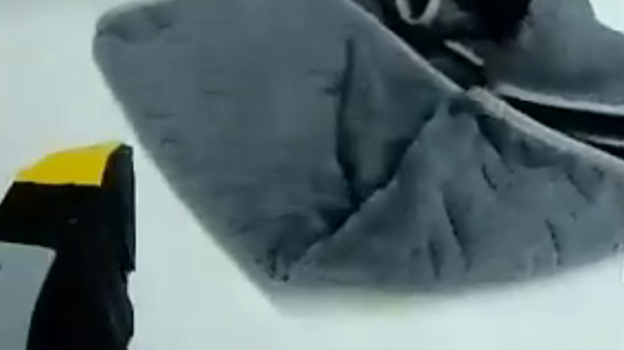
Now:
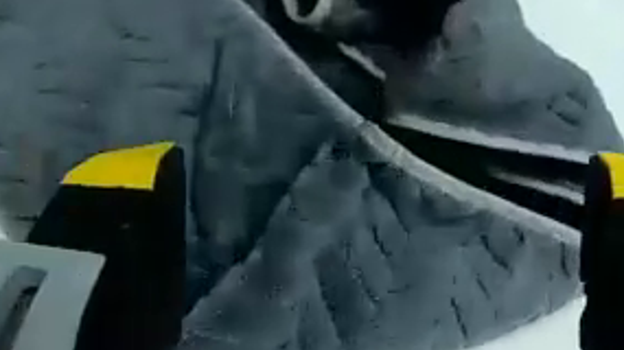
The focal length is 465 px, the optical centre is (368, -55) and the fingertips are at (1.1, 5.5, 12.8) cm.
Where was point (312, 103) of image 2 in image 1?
[427, 82]
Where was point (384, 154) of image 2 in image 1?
[488, 108]
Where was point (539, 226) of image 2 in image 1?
[615, 166]
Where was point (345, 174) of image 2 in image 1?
[459, 126]
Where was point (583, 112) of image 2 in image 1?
out of view
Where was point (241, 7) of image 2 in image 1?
[363, 14]
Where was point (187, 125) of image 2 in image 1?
[328, 100]
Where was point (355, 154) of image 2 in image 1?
[466, 109]
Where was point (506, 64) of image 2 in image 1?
[582, 40]
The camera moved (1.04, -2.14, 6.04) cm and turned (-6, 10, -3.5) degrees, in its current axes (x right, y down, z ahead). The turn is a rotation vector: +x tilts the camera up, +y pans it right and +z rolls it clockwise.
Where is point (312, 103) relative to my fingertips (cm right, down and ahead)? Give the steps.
Match in image 1: (427, 82)
Lens distortion: small
With the camera's turn undone = (427, 82) rotated by (6, -10, 3.5) degrees = (338, 31)
Disparity in y = 31 - 103 = -72 px
Pixels from centre = 31 - (-55) = 86 px
Depth = (focal length * move down - pixels from centre * move ahead) / disparity = (465 * (-2.14) - 86 * 6.04) / (-72) = (-995.1 - 519.44) / (-72) = -1514.54 / (-72) = 21.0 cm
Right of the camera ≈ -2.7 cm
Down from the camera ≈ 7.5 cm
From the fingertips = (right, down, depth) - fingertips = (-2.7, 7.5, 21.0) - (1.1, 5.5, 12.8) = (-3.8, 2.0, 8.2) cm
Between the fingers? no
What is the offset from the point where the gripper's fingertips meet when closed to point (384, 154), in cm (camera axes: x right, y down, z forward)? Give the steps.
Match in image 1: (488, 108)
Lens distortion: large, but it mostly cancels out here
With the camera's turn undone = (488, 108) rotated by (6, -10, 3.5) degrees = (394, 56)
Disparity in y = 56 - 154 = -98 px
Pixels from centre = 56 - (-55) = 111 px
Depth = (focal length * move down - pixels from centre * move ahead) / disparity = (465 * (-2.14) - 111 * 6.04) / (-98) = (-995.1 - 670.44) / (-98) = -1665.54 / (-98) = 17.0 cm
Right of the camera ≈ 0.6 cm
Down from the camera ≈ 8.2 cm
From the fingertips = (right, down, depth) - fingertips = (0.6, 8.2, 17.0) - (1.1, 5.5, 12.8) = (-0.5, 2.7, 4.2) cm
Between the fingers? no
